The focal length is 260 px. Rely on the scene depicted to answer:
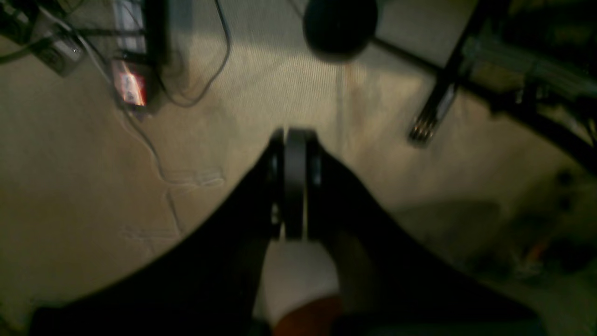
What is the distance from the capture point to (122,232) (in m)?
0.262

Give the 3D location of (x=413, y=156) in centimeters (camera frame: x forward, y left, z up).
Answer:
(23.2, -10.4, 1.1)

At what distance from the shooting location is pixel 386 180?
245 millimetres

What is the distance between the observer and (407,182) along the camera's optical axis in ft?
0.801

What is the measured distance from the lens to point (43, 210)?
0.246m

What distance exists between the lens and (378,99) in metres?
0.212

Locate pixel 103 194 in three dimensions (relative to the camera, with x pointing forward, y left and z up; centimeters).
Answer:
(24.3, 18.7, -2.5)

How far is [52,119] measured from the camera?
8.31 inches

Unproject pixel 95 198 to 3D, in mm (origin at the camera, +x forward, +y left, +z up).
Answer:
(244, 195, -29)

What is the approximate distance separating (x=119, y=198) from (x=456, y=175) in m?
0.321

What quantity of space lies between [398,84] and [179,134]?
18.7 cm

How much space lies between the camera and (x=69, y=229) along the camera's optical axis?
0.258m

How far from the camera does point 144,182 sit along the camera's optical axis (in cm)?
23.9

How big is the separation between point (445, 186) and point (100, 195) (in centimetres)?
32.9

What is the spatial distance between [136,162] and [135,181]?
0.021 meters

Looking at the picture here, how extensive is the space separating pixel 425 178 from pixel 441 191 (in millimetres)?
22

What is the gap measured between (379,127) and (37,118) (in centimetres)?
28.9

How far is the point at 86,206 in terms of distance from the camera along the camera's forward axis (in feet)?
0.811
